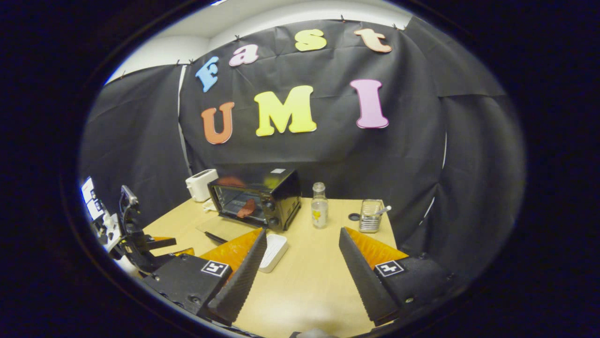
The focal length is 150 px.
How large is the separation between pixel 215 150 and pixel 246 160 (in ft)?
0.948

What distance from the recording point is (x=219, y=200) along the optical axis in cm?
60.4

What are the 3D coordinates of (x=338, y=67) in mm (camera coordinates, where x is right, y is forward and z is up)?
(197, 588, 628)

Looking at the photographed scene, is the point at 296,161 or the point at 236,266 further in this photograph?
the point at 296,161

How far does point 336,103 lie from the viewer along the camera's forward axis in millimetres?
668

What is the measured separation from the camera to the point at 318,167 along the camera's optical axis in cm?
80.7

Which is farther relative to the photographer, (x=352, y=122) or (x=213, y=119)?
(x=213, y=119)

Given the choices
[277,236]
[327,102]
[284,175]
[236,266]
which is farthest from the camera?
[327,102]

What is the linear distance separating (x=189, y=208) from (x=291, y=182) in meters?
0.696

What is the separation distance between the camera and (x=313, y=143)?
2.533ft

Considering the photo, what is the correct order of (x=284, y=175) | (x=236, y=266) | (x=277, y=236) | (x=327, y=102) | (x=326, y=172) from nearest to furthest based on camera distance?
1. (x=236, y=266)
2. (x=277, y=236)
3. (x=284, y=175)
4. (x=327, y=102)
5. (x=326, y=172)

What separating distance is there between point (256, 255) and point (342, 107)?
756 mm

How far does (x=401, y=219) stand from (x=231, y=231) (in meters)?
0.951

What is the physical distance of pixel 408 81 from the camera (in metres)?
0.486

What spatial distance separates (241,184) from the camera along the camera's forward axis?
53.1 cm

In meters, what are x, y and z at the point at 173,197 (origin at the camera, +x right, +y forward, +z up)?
(-0.933, 0.800, -0.206)

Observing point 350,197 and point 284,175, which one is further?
point 350,197

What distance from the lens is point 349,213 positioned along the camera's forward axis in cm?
59.7

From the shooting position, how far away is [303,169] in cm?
83.6

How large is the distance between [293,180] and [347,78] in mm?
640

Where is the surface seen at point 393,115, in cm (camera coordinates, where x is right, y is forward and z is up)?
(45.6, 59.3, 32.4)

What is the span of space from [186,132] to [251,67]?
0.791m

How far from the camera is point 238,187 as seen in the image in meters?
0.508
